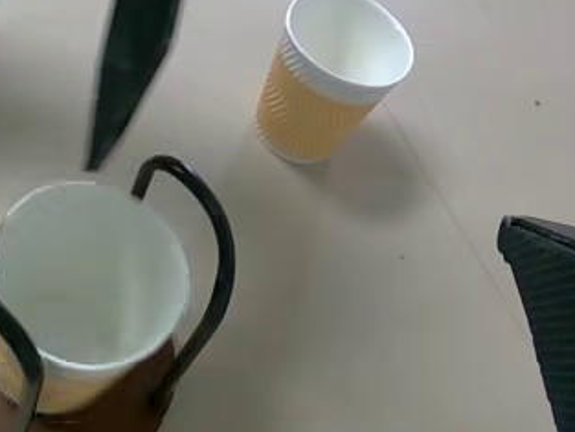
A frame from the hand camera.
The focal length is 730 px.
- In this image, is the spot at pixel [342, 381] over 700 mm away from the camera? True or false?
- false
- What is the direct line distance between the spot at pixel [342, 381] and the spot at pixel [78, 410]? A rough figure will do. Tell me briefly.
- Looks like 135 mm.
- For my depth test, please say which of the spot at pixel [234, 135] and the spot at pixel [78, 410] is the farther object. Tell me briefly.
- The spot at pixel [234, 135] is further away.
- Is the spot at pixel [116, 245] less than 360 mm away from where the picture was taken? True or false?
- true
